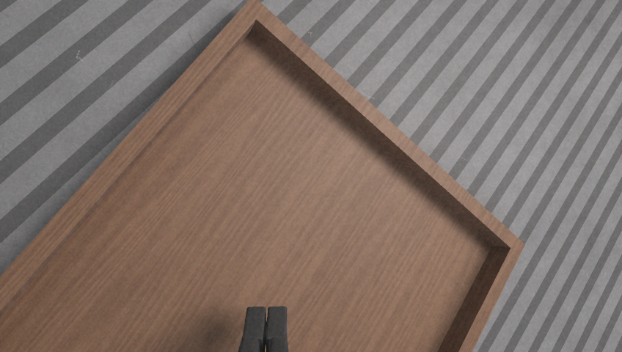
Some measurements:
Operator: Estimate the distance from the camera to the tray at <260, 222>.
[A] 0.16 m
[B] 0.53 m
[C] 0.96 m
[D] 0.29 m
Robot: A
Operator: Report the point-to-point distance between the tray at <260, 222> and point <74, 5>.
[A] 0.19 m
[B] 0.11 m
Robot: B
Operator: How much distance separates the camera from point <418, 185>?
[A] 0.03 m
[B] 0.19 m
[C] 0.05 m
[D] 0.10 m
Robot: B
Operator: is point <258, 166> further away than 0.32 m from cam
[A] No
[B] Yes
Robot: A
Operator: What depth does the camera see point <74, 5> at?
[A] 0.21 m
[B] 0.15 m
Robot: B
Operator: How far off is point <491, 288> from whoever took this picture?
[A] 0.32 m
[B] 0.54 m
[C] 0.19 m
Robot: C
